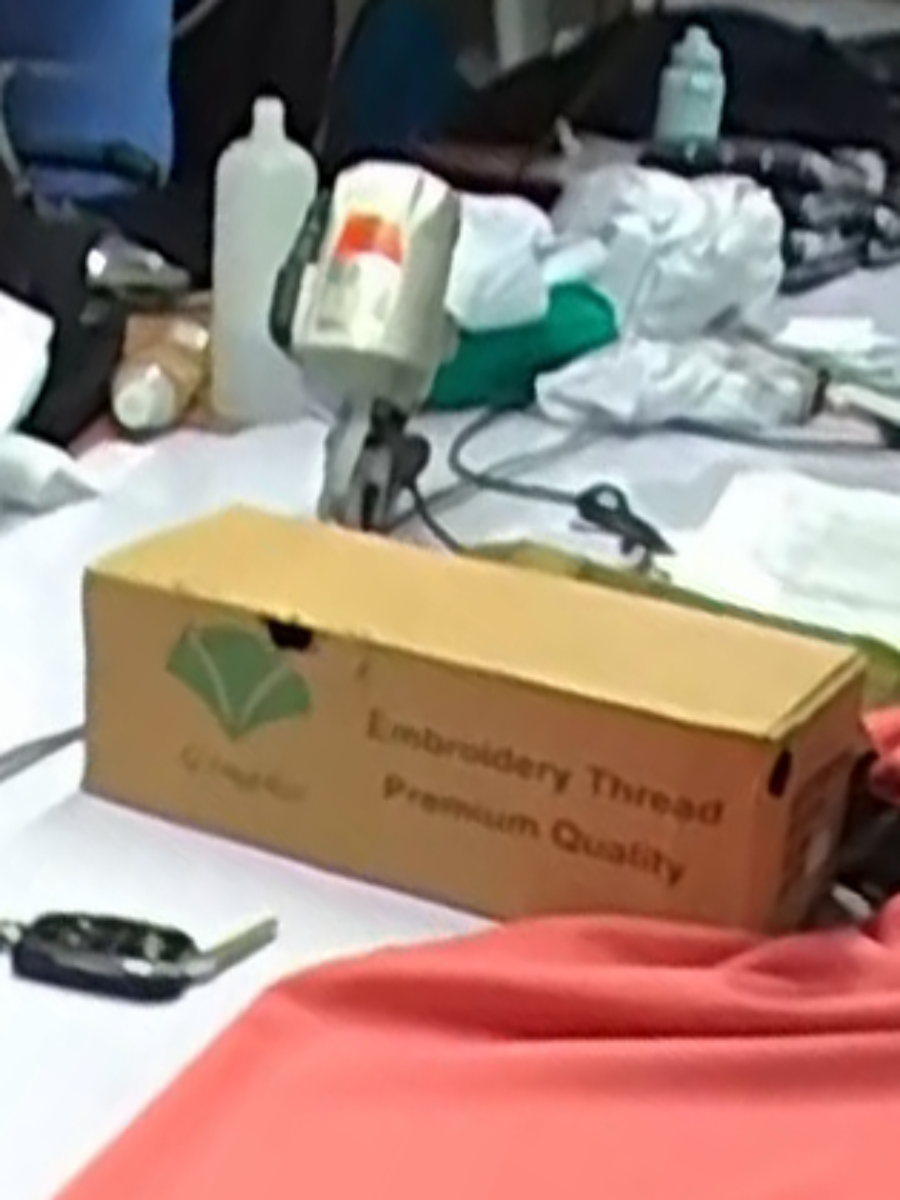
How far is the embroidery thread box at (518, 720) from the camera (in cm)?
94.2
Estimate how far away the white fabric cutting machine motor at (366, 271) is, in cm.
125.8
